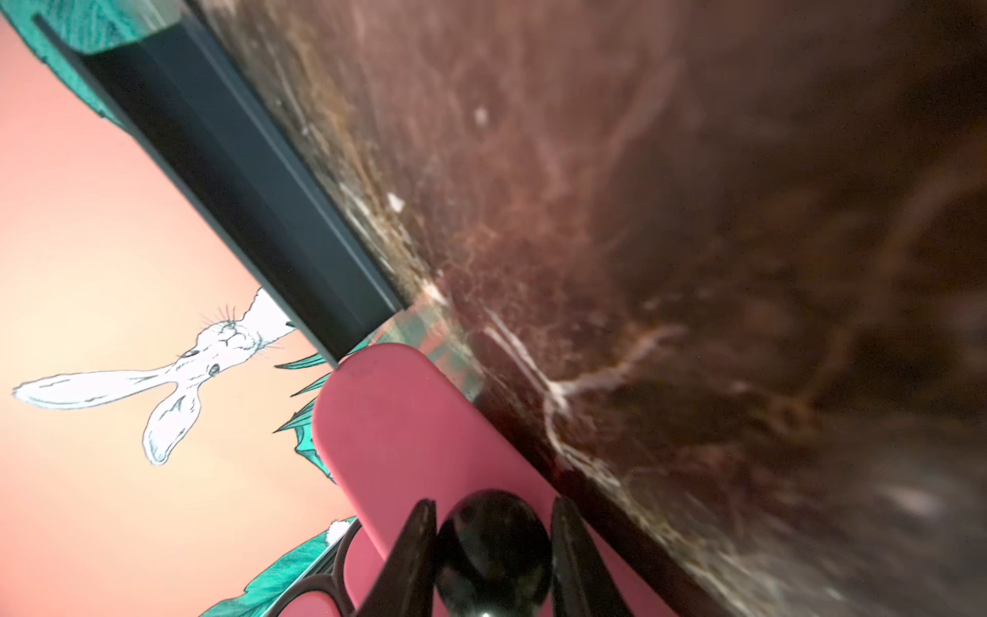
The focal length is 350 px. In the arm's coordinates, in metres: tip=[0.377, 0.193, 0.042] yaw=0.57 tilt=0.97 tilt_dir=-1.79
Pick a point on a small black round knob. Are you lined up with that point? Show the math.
Small black round knob: pixel (495, 547)
Spot straight below the gripper: (517, 484)
Offset right in the image ~ 0.005 m (measured in the arm's xy plane; from this camera angle, the point appears left of the landing spot)
Offset up in the image ~ 0.017 m (measured in the arm's xy plane; from this camera angle, the point appears below the landing spot)
Image right, in the arm's axes = (cos(yaw), sin(yaw)) = (cos(0.57), sin(0.57)) = (0.842, 0.540)
Image up, in the arm's axes = (-sin(yaw), cos(yaw)) = (-0.540, 0.842)
Move = offset right * image right + offset up * image up = 0.005 * (0.842, 0.540) + 0.017 * (-0.540, 0.842) = (-0.005, 0.017) m
Target = tip + move = (0.377, 0.193) + (-0.005, 0.017) = (0.372, 0.210) m
Length of the move = sqrt((-0.005)**2 + 0.017**2) = 0.018 m
Lined up (within 0.02 m)? 0.018 < 0.02, so yes
